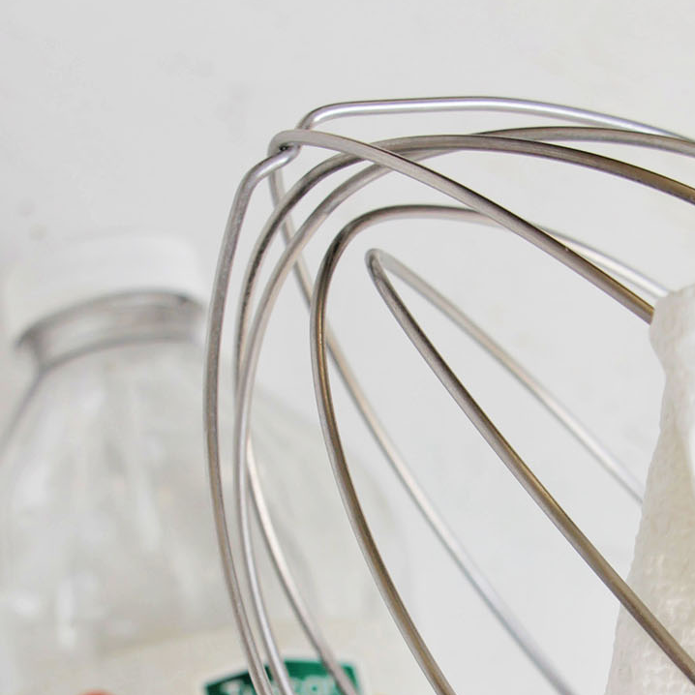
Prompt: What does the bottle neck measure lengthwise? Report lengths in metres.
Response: 0.042

